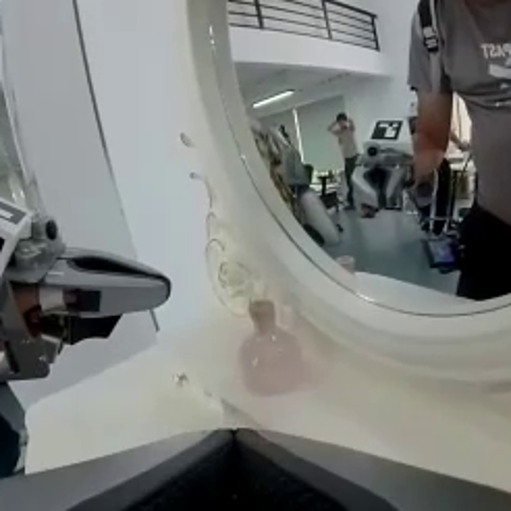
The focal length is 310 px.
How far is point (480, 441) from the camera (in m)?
0.226
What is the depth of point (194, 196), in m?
0.530
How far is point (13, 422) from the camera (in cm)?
139.9
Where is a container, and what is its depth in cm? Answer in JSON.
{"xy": [275, 352], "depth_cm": 36.7}
